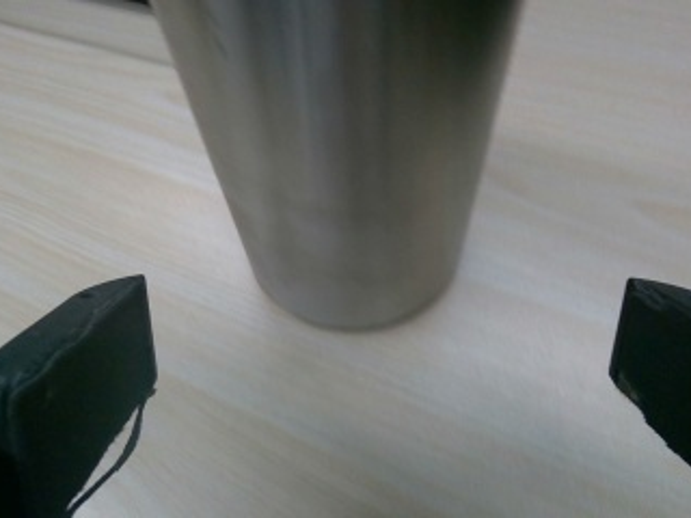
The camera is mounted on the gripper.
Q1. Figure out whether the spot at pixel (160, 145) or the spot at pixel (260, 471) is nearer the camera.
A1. The spot at pixel (260, 471).

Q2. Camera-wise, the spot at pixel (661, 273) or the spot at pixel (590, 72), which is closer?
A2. The spot at pixel (661, 273).

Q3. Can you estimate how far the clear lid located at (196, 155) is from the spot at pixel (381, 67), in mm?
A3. No clear lid in view.

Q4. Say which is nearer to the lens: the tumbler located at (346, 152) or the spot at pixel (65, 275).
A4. The tumbler located at (346, 152).

